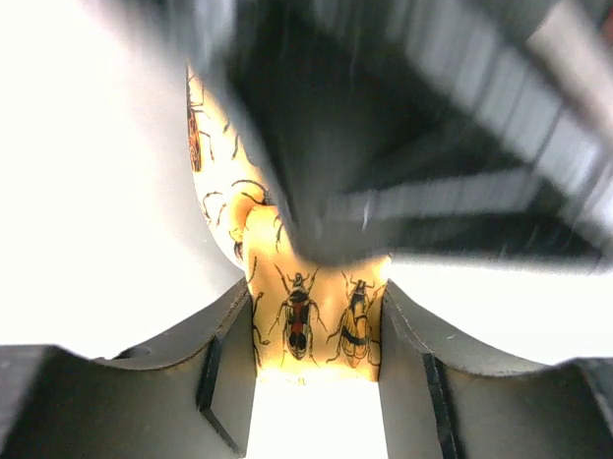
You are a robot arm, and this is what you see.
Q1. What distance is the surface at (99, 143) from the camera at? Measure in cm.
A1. 14.1 centimetres

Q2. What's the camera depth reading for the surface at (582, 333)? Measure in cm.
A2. 15.0 centimetres

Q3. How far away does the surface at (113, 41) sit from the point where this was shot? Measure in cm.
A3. 13.3 centimetres

